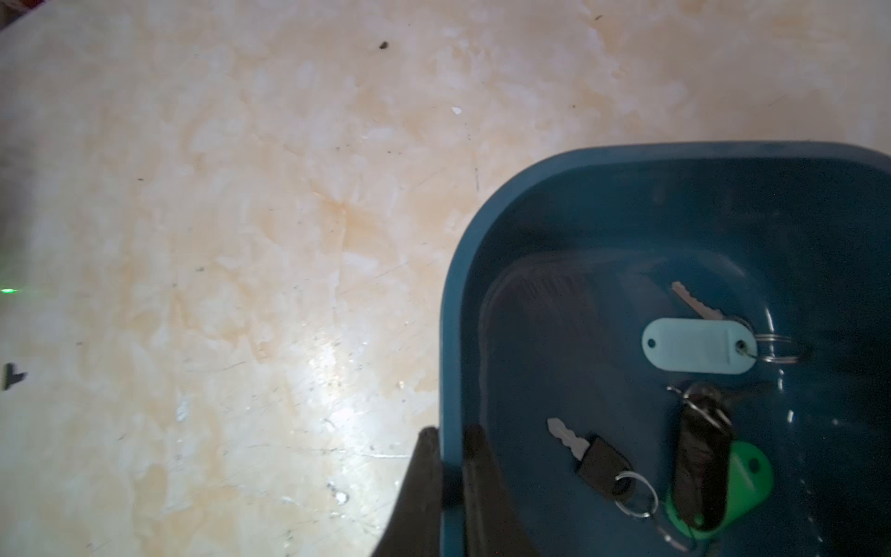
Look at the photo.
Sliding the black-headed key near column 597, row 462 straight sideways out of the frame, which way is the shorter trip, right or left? right
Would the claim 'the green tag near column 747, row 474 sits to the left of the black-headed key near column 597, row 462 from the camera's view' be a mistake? yes
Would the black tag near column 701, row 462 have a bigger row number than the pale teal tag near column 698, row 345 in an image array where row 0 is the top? yes
